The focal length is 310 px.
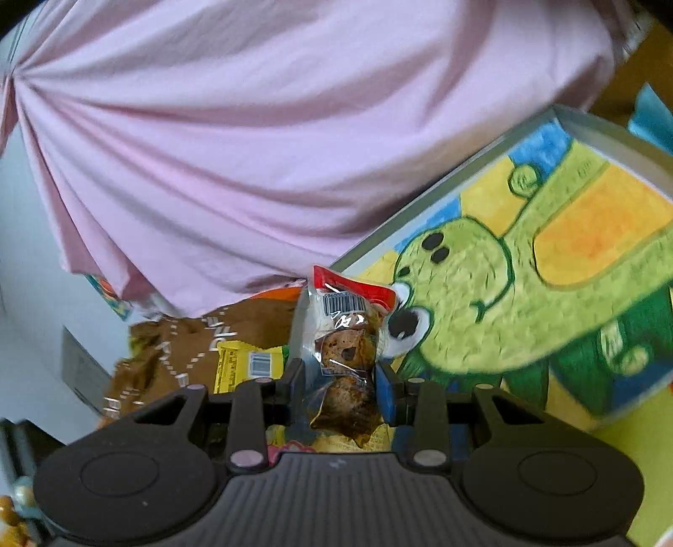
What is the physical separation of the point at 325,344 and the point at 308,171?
0.224 meters

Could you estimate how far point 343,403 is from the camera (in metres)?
0.130

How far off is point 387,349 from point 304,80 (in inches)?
11.00

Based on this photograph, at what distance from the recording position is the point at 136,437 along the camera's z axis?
5.5 centimetres

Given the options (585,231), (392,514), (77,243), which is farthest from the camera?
(77,243)

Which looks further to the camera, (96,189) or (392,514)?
(96,189)

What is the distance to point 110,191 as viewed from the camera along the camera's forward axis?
1.249 ft

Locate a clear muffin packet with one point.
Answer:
(345, 333)

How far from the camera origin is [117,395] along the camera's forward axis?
14.01 inches

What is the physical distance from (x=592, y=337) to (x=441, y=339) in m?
0.108

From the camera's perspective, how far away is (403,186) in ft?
0.922

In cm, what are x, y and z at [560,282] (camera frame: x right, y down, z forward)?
(13.5, -0.7, 15.6)

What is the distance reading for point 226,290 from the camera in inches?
17.12

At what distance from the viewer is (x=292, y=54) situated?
26.2 cm

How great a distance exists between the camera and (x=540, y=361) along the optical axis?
143 millimetres

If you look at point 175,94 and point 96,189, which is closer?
point 175,94

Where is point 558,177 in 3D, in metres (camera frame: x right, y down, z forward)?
(0.173, -0.091, 0.189)

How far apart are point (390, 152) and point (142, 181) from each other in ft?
1.087
